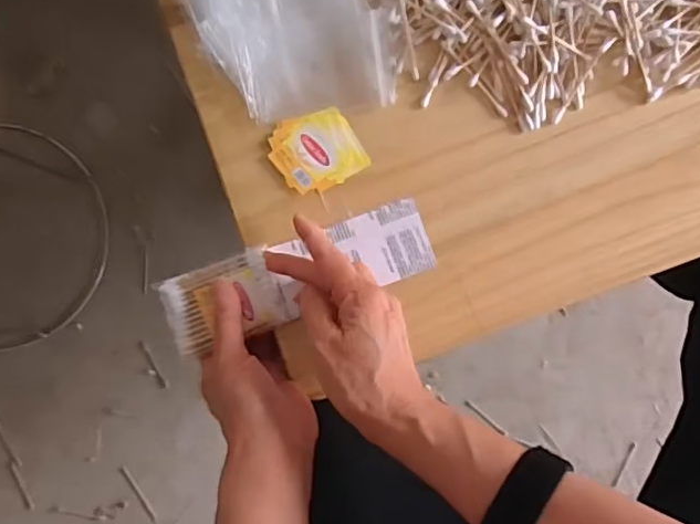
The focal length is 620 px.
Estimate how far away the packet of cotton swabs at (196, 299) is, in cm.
42.7
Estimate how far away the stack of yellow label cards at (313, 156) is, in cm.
44.6
